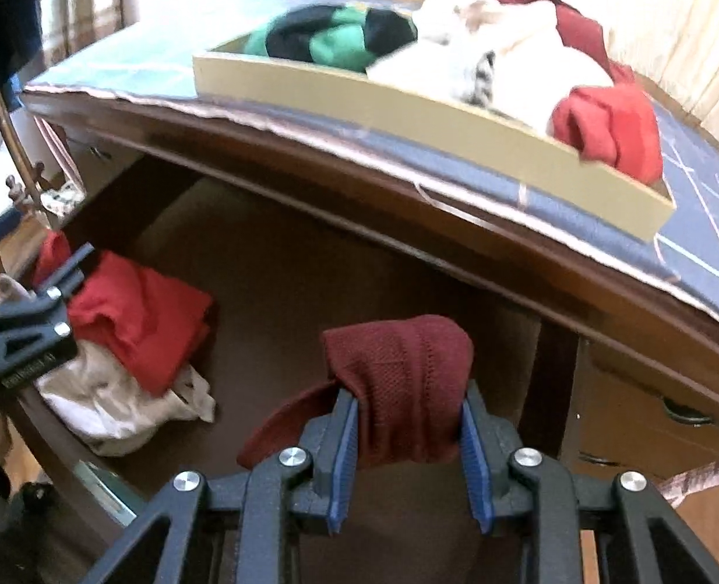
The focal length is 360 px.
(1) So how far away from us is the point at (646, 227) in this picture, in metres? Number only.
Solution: 0.142
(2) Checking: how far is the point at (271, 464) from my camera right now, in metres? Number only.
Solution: 0.075
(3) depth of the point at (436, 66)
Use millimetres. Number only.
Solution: 151
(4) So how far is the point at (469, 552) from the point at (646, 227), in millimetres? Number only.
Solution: 234
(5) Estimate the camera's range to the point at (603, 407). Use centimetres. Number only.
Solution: 26.8
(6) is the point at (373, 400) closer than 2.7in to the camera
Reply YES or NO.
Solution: NO
